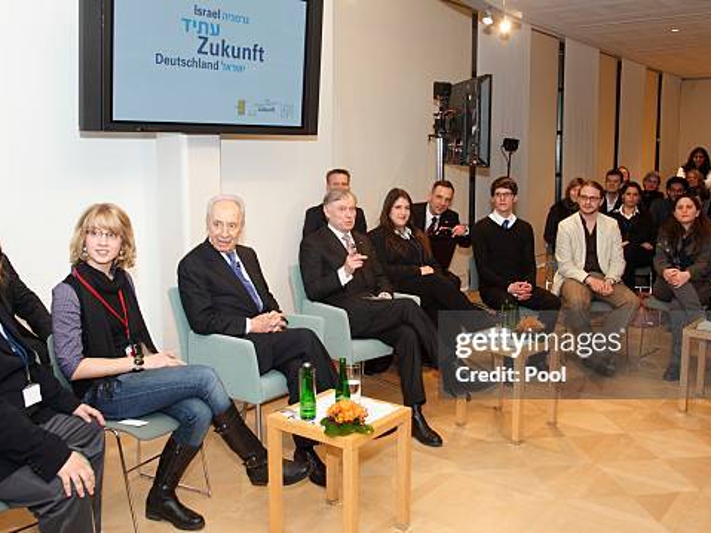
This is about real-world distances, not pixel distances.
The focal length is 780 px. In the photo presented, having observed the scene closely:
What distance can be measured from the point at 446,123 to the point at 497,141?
2178 millimetres

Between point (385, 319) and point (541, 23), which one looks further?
point (541, 23)

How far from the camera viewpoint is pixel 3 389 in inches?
103

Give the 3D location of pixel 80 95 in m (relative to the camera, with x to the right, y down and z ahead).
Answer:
(-1.42, -0.88, 4.06)

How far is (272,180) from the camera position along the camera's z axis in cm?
550

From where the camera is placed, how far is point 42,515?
251cm

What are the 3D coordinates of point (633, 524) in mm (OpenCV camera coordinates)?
(1183, 1100, 3339)

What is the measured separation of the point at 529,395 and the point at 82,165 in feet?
10.2

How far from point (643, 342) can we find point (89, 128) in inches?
187

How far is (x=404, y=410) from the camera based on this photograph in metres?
3.29

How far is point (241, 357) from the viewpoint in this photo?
3784 millimetres

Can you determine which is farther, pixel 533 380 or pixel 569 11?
pixel 569 11

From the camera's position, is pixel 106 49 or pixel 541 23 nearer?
pixel 106 49

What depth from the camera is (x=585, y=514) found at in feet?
11.3

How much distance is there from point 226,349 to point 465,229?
2954 millimetres

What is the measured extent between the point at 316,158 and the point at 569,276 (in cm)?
204

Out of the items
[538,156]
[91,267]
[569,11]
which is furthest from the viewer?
[538,156]

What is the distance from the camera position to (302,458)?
3.81 meters

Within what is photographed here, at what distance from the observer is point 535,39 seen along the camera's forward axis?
32.6ft

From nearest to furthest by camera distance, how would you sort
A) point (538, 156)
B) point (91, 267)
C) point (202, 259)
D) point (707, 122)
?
point (91, 267) → point (202, 259) → point (538, 156) → point (707, 122)

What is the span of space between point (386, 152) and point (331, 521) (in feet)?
14.6

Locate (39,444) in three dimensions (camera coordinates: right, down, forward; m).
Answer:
(-1.00, 0.56, 2.49)

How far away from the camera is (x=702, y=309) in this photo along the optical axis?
559 centimetres
